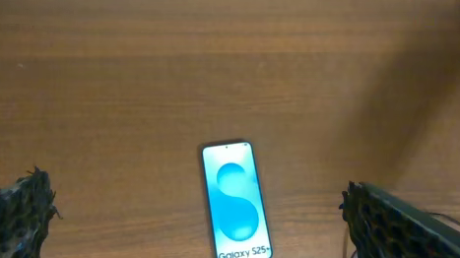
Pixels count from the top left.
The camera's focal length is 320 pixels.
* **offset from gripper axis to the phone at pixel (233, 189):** right 0.04 m, down 0.26 m
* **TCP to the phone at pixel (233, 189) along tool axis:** 0.27 m
